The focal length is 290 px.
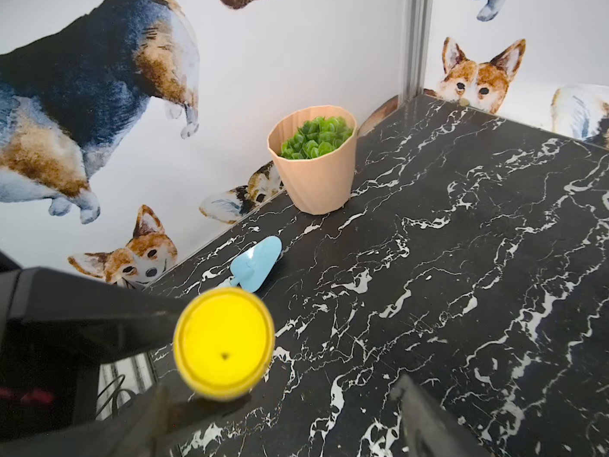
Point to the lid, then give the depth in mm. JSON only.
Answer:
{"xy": [224, 344], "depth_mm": 87}

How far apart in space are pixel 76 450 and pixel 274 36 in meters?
0.500

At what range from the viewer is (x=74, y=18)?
12.21 inches

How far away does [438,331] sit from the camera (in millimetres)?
345

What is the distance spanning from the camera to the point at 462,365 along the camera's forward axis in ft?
1.049

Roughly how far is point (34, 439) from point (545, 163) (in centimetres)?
60.4

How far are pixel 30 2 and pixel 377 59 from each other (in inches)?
20.92

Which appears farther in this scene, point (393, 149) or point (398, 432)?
point (393, 149)

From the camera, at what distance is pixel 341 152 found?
0.399 m

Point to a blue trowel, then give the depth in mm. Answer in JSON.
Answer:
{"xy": [257, 263], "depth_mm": 438}

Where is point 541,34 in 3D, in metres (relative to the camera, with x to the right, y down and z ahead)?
(0.370, -0.283, 0.488)

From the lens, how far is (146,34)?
13.97 inches

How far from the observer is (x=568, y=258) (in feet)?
1.213

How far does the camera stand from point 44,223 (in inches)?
15.15

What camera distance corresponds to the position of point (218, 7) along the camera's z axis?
0.387 metres

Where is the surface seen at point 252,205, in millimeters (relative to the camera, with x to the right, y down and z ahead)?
(-109, -43, 592)

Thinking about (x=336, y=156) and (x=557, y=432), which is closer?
(x=557, y=432)

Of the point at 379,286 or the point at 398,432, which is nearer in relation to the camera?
the point at 398,432

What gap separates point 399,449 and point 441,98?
0.598m
